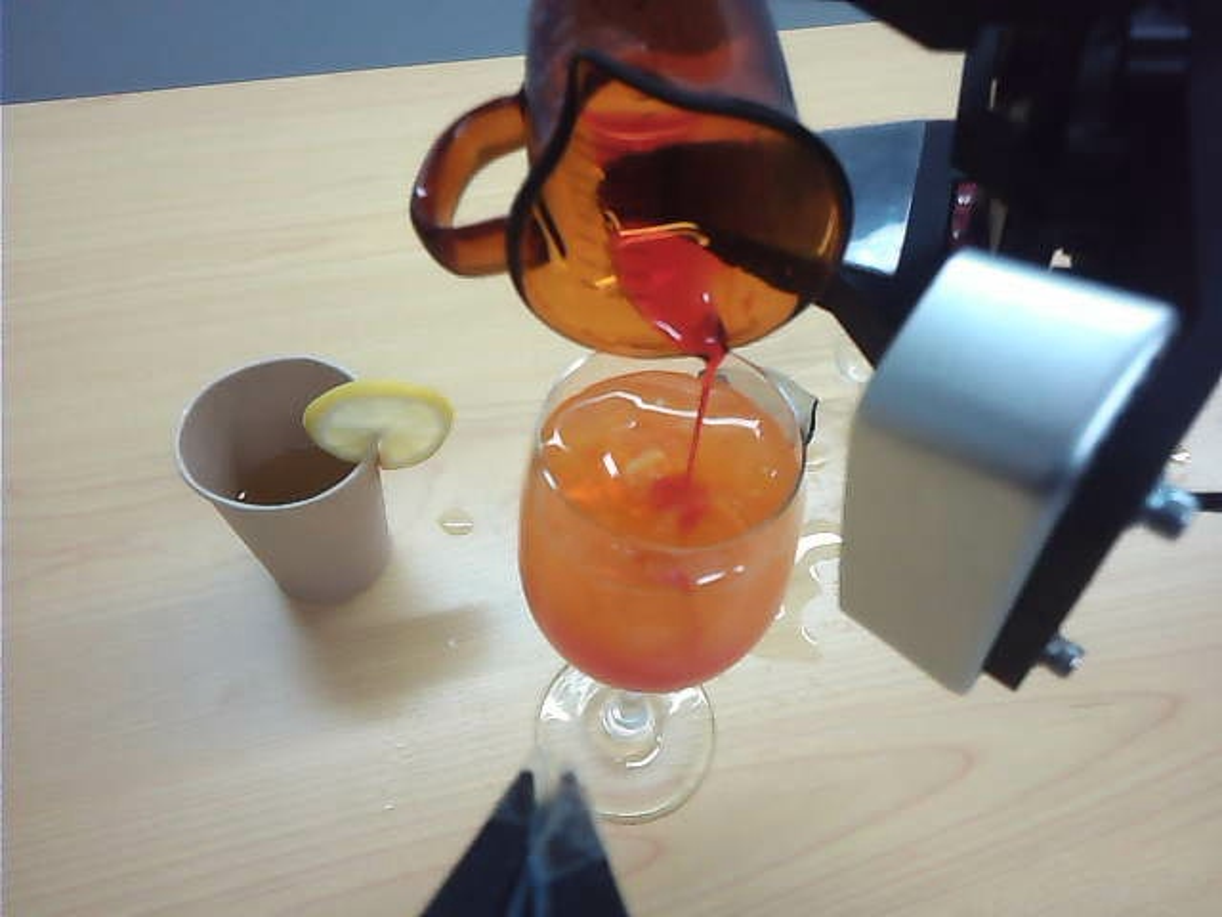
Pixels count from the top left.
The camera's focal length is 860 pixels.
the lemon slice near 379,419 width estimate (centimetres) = 5.3
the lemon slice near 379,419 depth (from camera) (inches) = 12.8
